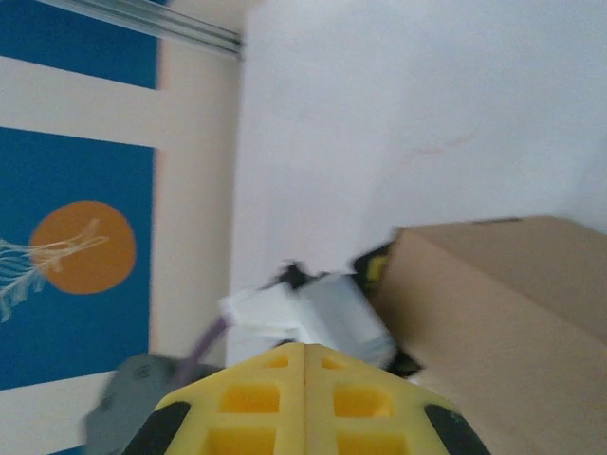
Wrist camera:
Length of the straight line joining the spot at (72,201) and the spot at (343,268) in cm? Round it. Just the number.
Answer:
48
Tell me the distance between the spot at (201,70) and the spot at (336,372). In cm, please. Round it. Just the number.
Answer:
78
quick check: the spot at (336,372) or the spot at (323,49) closer to cam?
Answer:
spot at (336,372)
